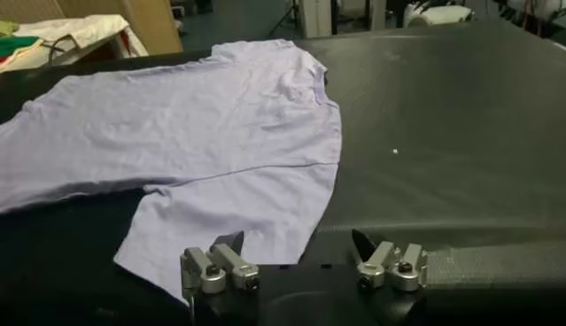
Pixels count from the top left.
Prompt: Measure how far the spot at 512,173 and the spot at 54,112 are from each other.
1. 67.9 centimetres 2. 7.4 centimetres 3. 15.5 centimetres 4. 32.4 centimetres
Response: 1

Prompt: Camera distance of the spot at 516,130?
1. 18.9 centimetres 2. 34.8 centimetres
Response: 2

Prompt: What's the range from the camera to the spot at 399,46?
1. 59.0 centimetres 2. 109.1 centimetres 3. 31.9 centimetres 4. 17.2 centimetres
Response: 1

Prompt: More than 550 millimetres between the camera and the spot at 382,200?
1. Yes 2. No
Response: 2

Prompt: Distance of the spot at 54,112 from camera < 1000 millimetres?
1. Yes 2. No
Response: 1

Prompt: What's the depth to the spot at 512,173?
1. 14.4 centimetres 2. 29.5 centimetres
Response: 2

